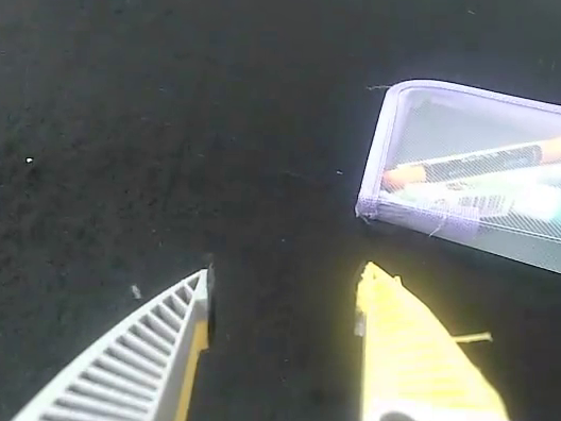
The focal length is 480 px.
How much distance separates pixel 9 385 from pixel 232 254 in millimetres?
119

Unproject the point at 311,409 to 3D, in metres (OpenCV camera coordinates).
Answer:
(0.014, 0.089, 0.221)

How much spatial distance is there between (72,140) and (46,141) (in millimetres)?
16

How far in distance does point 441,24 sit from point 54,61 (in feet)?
0.96

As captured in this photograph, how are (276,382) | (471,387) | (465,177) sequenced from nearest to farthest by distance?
1. (471,387)
2. (276,382)
3. (465,177)

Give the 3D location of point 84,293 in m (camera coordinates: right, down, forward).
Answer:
(-0.099, 0.042, 0.244)

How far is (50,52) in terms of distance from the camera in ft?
1.12

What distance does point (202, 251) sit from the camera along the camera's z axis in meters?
0.26

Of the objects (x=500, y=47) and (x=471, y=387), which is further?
(x=500, y=47)

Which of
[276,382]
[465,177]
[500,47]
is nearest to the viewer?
[276,382]

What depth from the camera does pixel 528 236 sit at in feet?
0.85

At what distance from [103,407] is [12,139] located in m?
0.27

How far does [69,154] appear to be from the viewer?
0.29 m

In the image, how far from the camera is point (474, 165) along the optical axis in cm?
28.3

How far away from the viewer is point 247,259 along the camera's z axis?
26.1 cm

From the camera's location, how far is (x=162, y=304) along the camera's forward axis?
0.366ft

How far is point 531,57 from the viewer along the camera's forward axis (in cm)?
36.6

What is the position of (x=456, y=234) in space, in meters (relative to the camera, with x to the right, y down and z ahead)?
(0.096, 0.013, 0.268)

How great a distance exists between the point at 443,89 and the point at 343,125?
65 mm

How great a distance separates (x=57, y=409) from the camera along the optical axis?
0.08 metres

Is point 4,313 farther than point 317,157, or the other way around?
point 317,157

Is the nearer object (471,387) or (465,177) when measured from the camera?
(471,387)

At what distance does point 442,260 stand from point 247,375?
12.3cm
